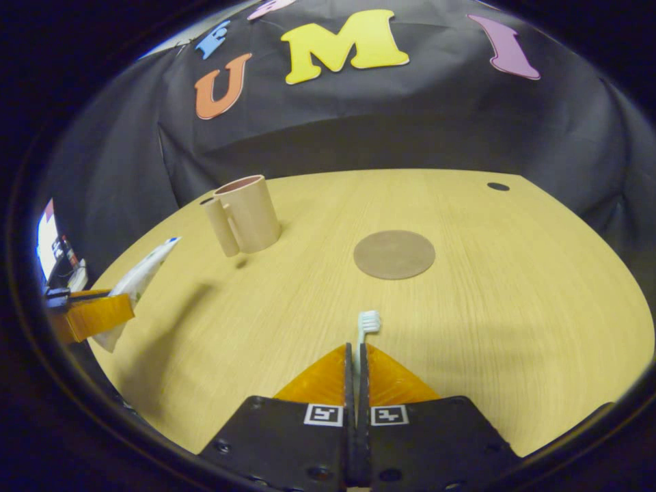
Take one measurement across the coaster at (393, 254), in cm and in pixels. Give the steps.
Real size ~ 9.5 cm
Edge pixels: (353, 254), (435, 254)
Size in pixels = 435 - 353 = 82 px
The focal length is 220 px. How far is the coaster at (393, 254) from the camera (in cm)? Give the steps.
Depth = focal length * real size / size in pixels = 220 * 9.5 / 82 = 25.5 cm
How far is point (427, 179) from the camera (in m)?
0.474
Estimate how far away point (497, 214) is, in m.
0.310
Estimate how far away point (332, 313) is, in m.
0.185
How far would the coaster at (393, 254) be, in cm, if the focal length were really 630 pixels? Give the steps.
Depth = focal length * real size / size in pixels = 630 * 9.5 / 82 = 73.0 cm
